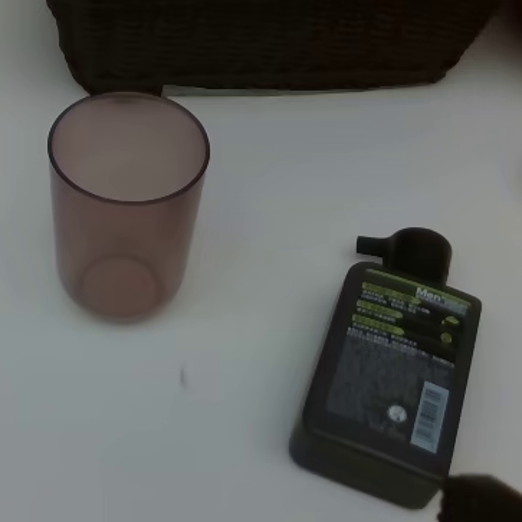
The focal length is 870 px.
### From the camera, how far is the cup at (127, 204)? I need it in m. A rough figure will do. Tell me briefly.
The cup at (127, 204) sits 0.35 meters from the camera.

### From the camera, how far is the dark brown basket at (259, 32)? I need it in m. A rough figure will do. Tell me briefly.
The dark brown basket at (259, 32) sits 0.49 meters from the camera.

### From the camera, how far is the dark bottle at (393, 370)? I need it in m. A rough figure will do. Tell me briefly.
The dark bottle at (393, 370) sits 0.39 meters from the camera.

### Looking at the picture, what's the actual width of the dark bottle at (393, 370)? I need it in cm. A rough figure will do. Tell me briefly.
For the dark bottle at (393, 370), the width is 6 centimeters.

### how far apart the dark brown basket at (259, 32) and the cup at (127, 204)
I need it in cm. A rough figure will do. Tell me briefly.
The dark brown basket at (259, 32) and the cup at (127, 204) are 19 centimeters apart.

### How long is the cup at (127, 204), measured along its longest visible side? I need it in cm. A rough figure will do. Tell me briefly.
In real life, the cup at (127, 204) is about 11 centimeters long.

